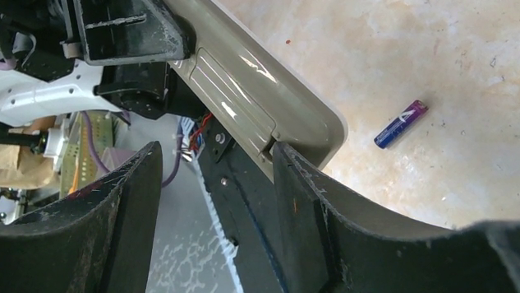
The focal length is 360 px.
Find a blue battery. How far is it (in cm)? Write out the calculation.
Location: (415, 111)
Opposite edges: (377, 145), (423, 103)
Size in pixels = √((423 - 377)² + (145 - 103)²) = 62 px
Real size ≈ 4.3 cm
Distance = focal length × real size / size in pixels = 360 × 4.3 / 62 = 25.0 cm
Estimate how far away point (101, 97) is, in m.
0.431
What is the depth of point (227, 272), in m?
0.389
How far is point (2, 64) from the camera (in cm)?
35.9
